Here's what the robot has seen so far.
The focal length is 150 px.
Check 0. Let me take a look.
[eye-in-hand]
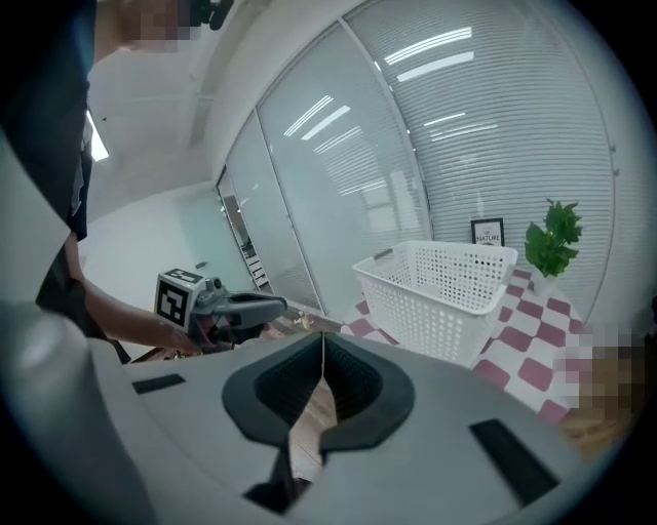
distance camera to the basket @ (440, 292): 17 inches
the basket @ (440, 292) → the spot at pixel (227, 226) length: 134 inches
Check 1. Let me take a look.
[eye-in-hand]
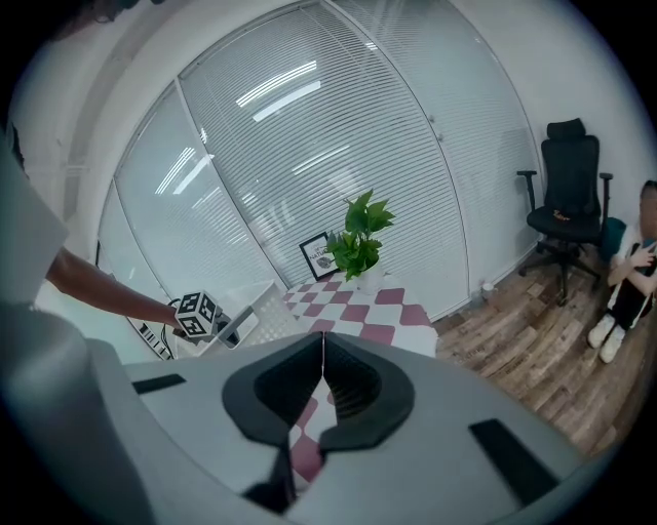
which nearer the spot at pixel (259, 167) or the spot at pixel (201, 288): The spot at pixel (259, 167)
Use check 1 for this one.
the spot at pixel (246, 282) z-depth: 36 inches
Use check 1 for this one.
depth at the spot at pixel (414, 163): 25 inches
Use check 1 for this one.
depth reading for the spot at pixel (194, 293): 11 inches
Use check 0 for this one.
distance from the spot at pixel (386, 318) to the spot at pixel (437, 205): 25 inches
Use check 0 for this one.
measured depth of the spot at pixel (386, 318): 15 inches
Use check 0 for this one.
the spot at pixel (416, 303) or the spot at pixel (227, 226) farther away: The spot at pixel (227, 226)
